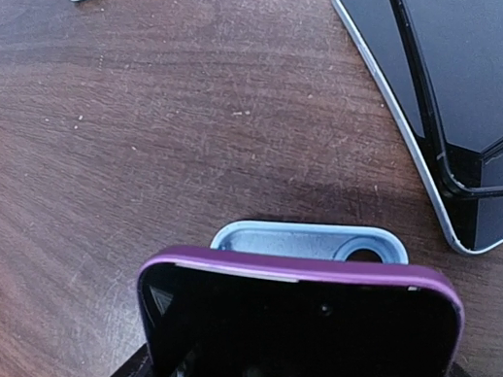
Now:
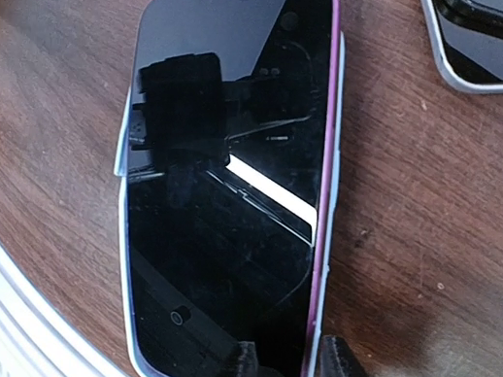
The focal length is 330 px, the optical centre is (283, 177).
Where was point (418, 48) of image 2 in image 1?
[427, 227]
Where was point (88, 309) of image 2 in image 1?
out of view
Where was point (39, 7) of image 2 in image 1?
[31, 203]
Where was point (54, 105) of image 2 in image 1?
[84, 317]
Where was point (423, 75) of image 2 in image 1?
[436, 248]
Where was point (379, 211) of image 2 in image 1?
hidden
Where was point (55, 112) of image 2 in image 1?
[87, 324]
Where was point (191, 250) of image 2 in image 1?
out of view
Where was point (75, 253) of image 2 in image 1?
out of view
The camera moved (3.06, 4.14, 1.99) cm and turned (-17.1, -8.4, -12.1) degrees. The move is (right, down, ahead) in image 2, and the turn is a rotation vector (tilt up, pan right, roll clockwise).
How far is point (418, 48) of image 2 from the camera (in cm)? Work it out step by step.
In image 1: (427, 227)
Lens distortion: too large to triangulate
Depth by eye: about 9.9 cm
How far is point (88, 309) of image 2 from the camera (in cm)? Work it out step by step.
In image 1: out of view, so can't triangulate
Depth by eye: about 13.3 cm
